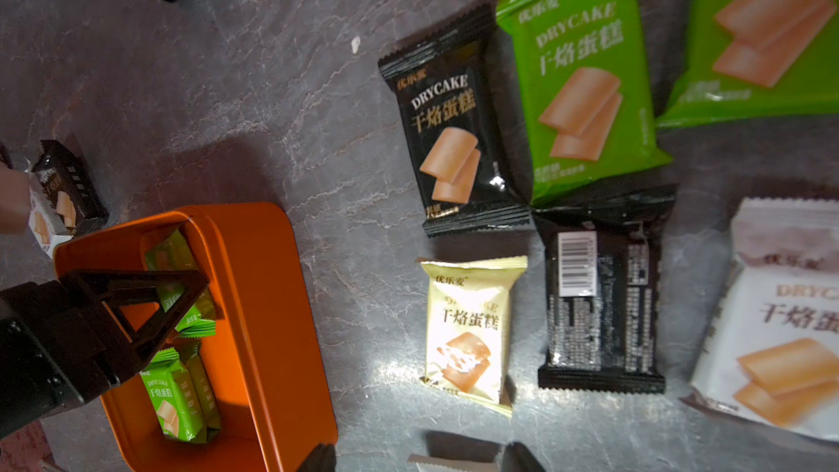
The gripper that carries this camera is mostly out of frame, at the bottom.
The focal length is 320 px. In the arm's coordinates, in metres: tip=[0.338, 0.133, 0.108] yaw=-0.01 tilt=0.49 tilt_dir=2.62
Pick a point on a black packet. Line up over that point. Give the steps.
Black packet: pixel (59, 194)
Spot straight below the gripper: (483, 351)
Gap right in the image ≈ -0.397 m
Gap up in the image ≈ 0.074 m
Image right, in the arm's axes = (cos(yaw), sin(yaw)) = (cos(-0.01), sin(-0.01)) = (1.000, -0.010)
Image up, in the arm's axes = (-sin(yaw), cos(yaw)) = (0.010, 1.000)
Move = gap right * image right + gap up * image up = -0.397 * (1.000, -0.010) + 0.074 * (0.010, 1.000) = (-0.396, 0.078) m
Goal = tip + move = (0.338, 0.133) + (-0.396, 0.078) = (-0.058, 0.211) m
Distance to move = sqrt((-0.396)^2 + 0.078^2) = 0.404 m
Already lined up (within 0.02 m)? 0.404 >= 0.02, so no
